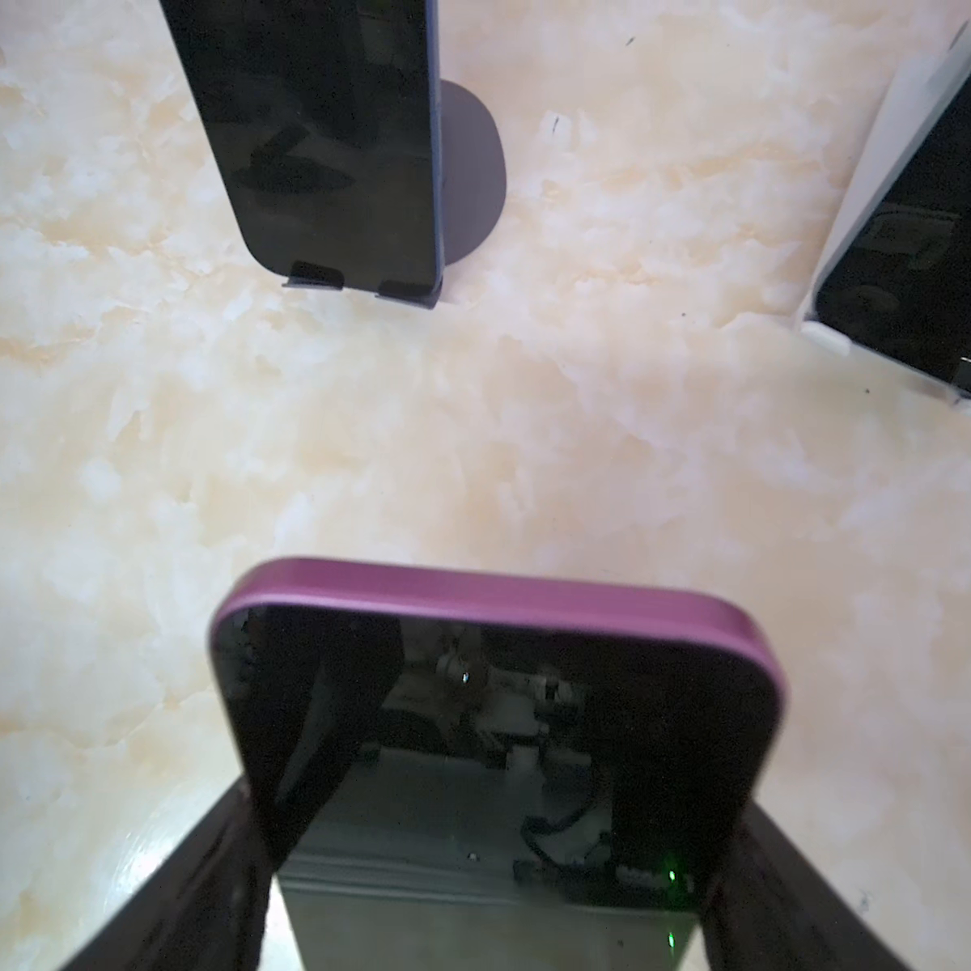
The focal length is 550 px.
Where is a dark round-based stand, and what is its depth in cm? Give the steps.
Pixel: (472, 143)
Edge pixels: (472, 93), (474, 249)
Size in pixels = √((474 - 472)² + (249 - 93)²) = 156 px
True size ≈ 6.5 cm
Depth = focal length · true size / size in pixels = 550 · 6.5 / 156 = 22.9 cm
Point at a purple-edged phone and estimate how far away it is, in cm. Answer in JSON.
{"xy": [505, 743], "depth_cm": 7.2}
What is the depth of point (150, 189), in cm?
22.7
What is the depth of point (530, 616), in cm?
6.3
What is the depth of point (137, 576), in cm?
19.6
